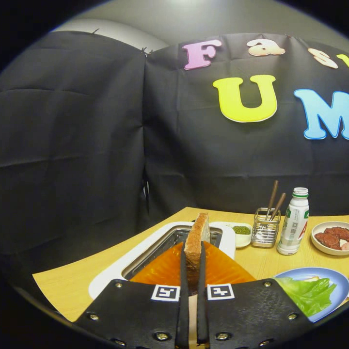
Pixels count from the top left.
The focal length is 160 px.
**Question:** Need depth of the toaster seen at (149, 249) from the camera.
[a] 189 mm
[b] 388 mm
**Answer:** a

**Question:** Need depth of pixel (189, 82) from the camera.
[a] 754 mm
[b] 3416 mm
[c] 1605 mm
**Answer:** a

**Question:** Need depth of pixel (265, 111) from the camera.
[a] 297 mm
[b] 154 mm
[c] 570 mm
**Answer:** c

